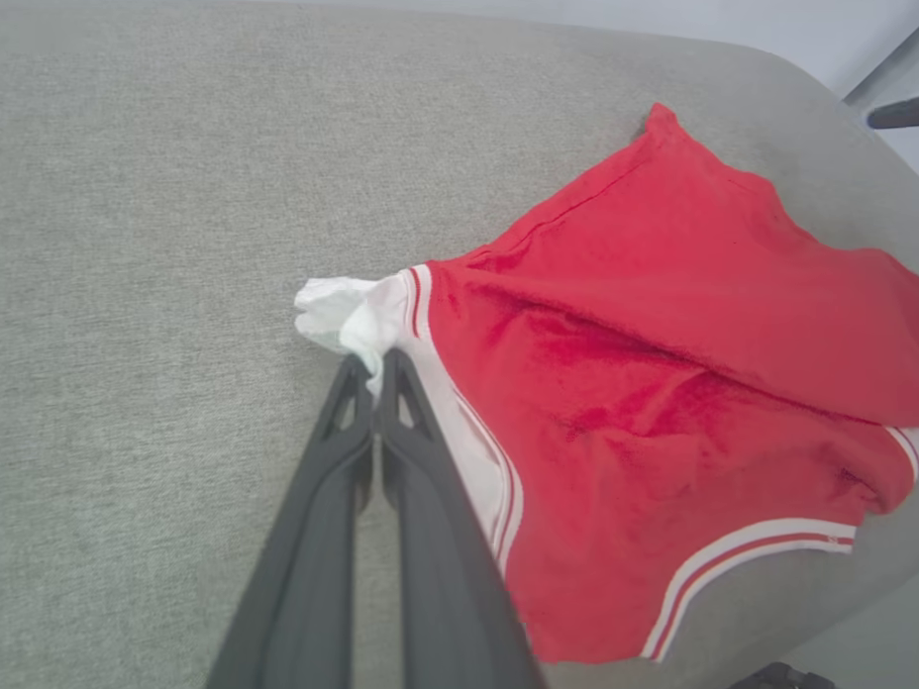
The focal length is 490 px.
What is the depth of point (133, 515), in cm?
18.0
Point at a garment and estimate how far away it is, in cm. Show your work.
Location: (696, 383)
Endpoints: (545, 200), (792, 548)
Span in the image = √((792 - 545)² + (548 - 200)²) = 427 px
Real span ≈ 22.3 cm
Distance from the camera = focal length · real span / span in the image = 490 · 22.3 / 427 = 25.6 cm
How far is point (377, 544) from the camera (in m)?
0.20
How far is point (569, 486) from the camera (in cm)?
21.4
